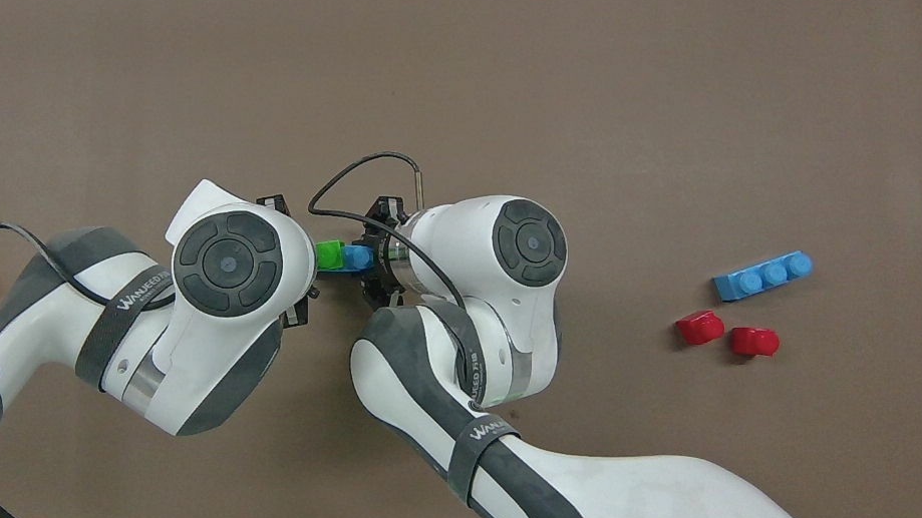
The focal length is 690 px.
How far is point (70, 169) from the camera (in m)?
0.87
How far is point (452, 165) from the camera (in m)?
0.87
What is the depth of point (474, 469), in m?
0.46
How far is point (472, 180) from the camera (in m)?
0.87
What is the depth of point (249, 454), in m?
0.83
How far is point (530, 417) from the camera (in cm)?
83.5
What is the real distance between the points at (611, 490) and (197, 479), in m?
0.56
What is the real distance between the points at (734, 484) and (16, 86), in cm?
89.6
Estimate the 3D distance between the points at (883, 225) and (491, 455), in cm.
70.0
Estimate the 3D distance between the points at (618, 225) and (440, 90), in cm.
28.1
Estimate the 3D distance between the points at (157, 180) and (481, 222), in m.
0.50
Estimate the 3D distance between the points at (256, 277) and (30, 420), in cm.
55.7
